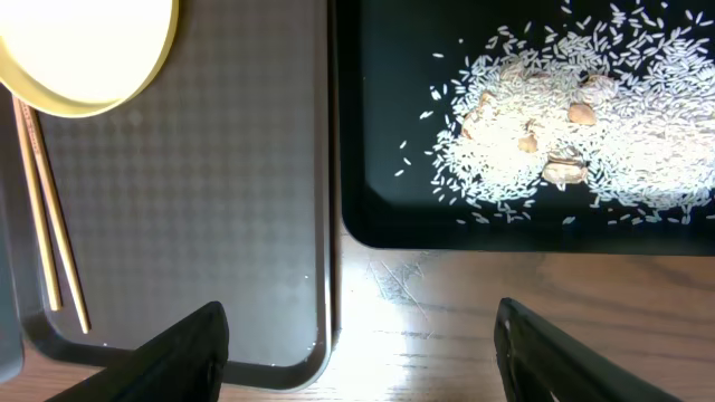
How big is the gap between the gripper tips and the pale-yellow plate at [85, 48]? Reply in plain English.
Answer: Straight-line range from the fingertips to the pale-yellow plate: 33.4 cm.
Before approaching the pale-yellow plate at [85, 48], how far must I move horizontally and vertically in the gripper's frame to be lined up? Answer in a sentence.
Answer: The sideways and vertical offset from the gripper's axis to the pale-yellow plate at [85, 48] is 22.0 cm to the left and 6.2 cm up.
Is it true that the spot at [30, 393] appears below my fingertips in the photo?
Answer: Yes.
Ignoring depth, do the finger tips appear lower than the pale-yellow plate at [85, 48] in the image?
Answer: Yes.
